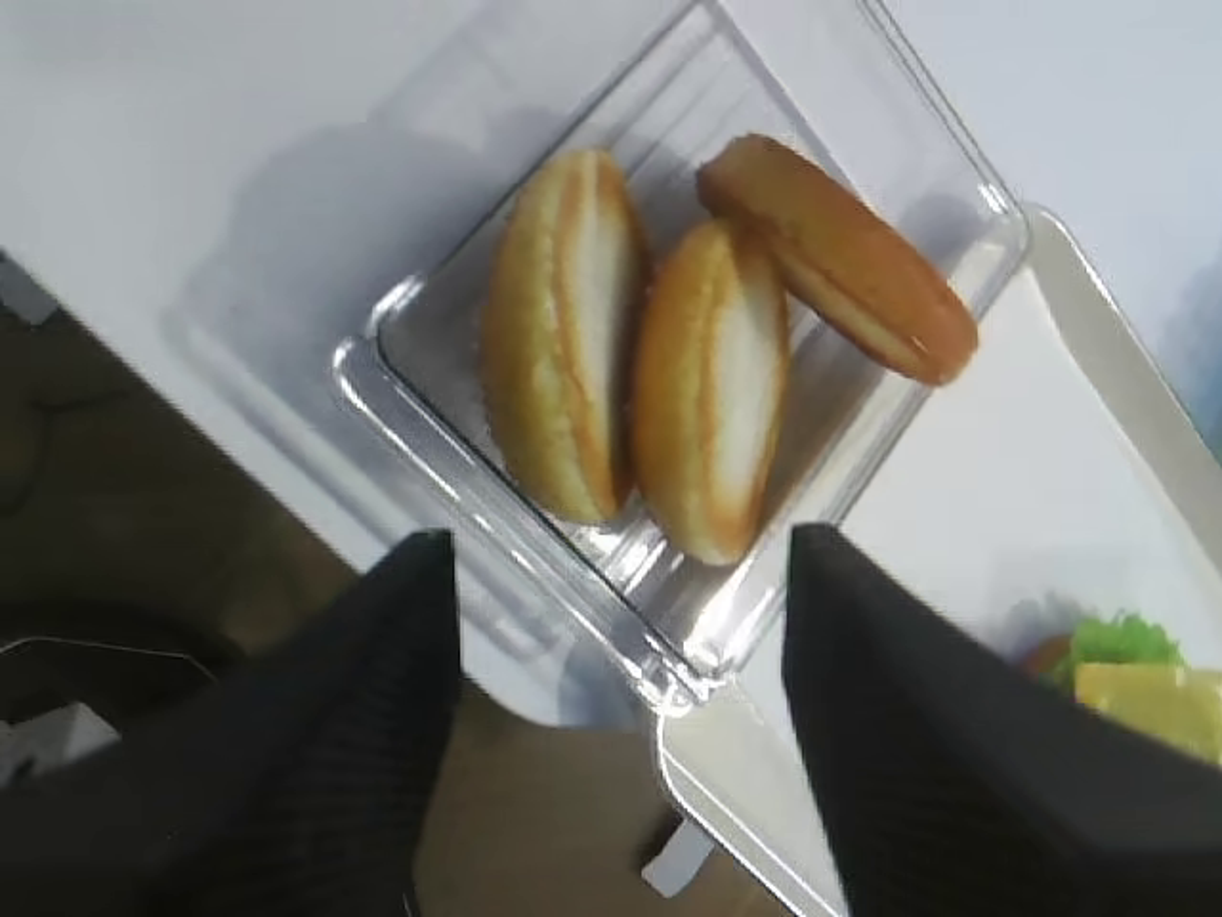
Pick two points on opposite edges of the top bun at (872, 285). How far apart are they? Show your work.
True span ≈ 8.8 cm
Opposite edges: (720, 154), (964, 365)
Span in the image = √((964 − 720)² + (365 − 154)²) = 323 px
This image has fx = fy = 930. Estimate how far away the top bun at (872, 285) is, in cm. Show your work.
Depth = focal length × true span ÷ span in the image = 930 × 8.8 ÷ 323 = 25.3 cm
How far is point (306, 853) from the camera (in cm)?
6.6
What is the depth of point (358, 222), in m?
0.263
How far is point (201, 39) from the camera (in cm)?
24.7
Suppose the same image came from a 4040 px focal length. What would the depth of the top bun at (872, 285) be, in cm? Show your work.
Depth = focal length × true span ÷ span in the image = 4040 × 8.8 ÷ 323 = 110.1 cm
